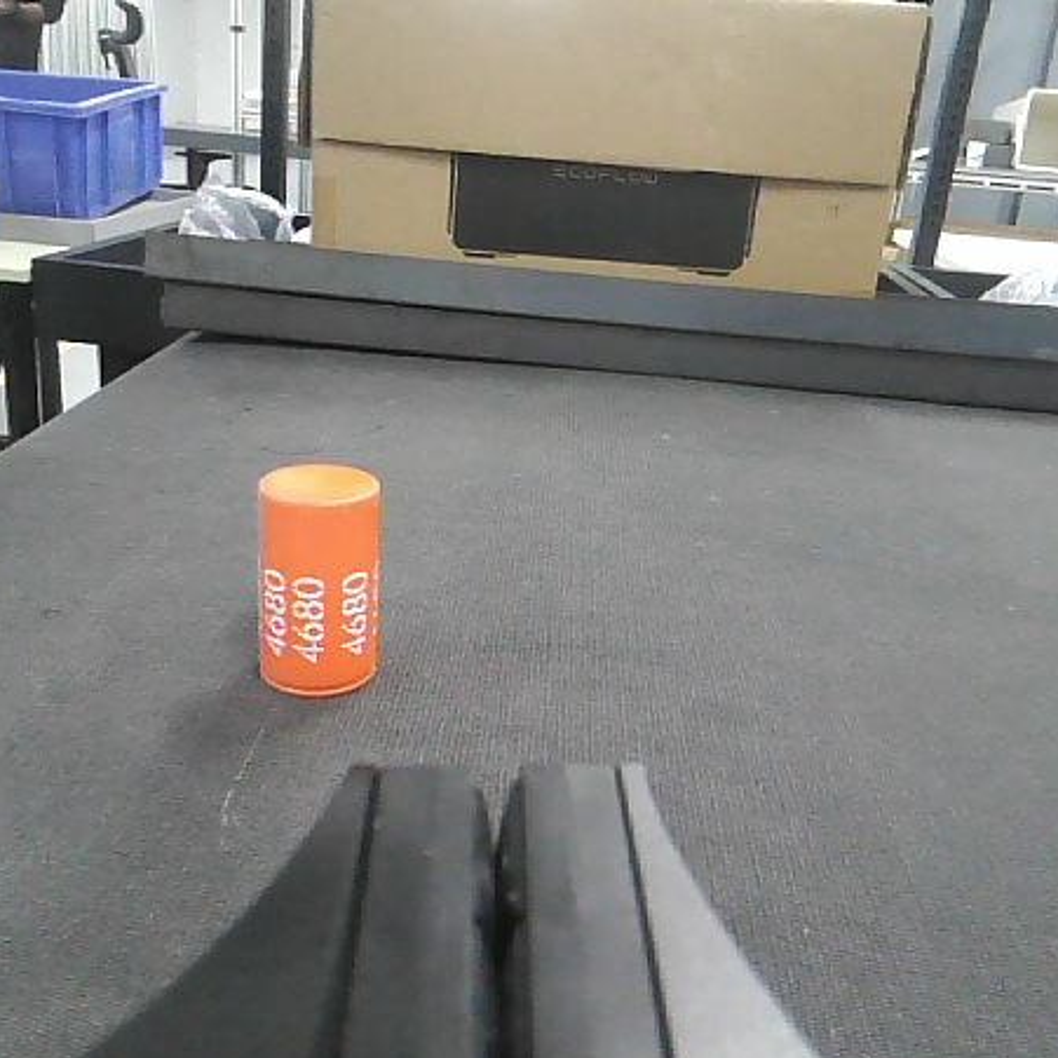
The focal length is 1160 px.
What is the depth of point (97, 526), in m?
0.587
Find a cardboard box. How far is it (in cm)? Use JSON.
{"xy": [620, 141], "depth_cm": 89.3}
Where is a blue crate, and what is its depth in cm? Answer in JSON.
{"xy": [10, 137], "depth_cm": 145.7}
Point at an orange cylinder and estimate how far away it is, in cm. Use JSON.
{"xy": [322, 582], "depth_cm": 42.6}
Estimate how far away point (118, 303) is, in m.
1.319
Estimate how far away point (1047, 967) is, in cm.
34.0
